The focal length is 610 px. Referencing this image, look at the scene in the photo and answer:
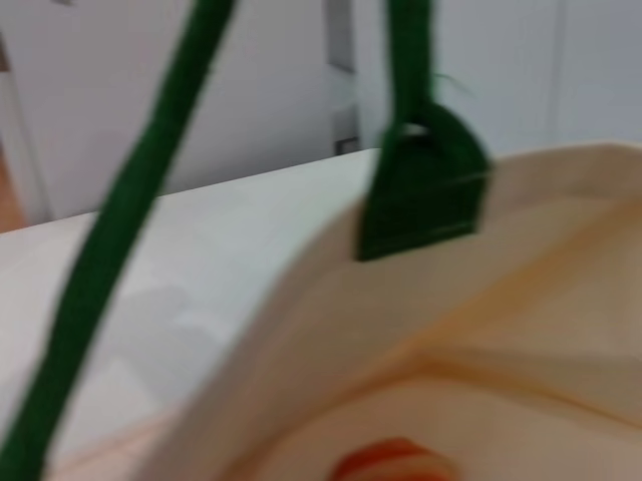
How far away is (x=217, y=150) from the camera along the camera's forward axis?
87.7 cm

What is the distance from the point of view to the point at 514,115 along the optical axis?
0.770 m

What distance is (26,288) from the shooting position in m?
0.612

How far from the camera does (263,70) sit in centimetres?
86.6

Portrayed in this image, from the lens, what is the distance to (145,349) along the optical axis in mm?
523

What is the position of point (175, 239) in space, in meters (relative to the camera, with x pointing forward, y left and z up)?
(0.704, 0.177, 0.002)

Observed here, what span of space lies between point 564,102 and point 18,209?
670 millimetres

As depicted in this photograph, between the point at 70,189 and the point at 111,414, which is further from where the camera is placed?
the point at 70,189

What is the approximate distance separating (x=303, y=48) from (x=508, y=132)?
0.318 m

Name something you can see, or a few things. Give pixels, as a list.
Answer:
- bread (390, 463)

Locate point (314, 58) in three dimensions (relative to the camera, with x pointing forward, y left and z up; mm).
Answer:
(901, 20, 271)

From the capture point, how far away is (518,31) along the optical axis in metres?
0.724

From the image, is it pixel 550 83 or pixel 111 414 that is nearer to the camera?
pixel 111 414

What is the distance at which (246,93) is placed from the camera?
2.839 ft

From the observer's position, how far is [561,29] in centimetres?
67.9

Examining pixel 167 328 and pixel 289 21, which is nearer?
pixel 167 328

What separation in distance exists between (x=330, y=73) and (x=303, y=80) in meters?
0.051

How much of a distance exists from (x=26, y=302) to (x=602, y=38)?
641 mm
